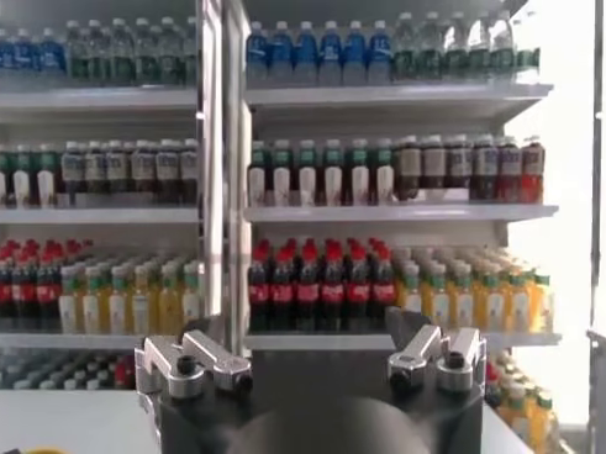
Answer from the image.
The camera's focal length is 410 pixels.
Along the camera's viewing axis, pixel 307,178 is 46.0in out.
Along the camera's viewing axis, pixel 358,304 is 44.8in out.
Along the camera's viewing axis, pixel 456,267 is 44.9in out.
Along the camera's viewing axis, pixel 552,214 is 44.5in out.
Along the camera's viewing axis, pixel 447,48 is 47.0in out.
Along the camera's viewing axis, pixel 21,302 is 45.6in out.
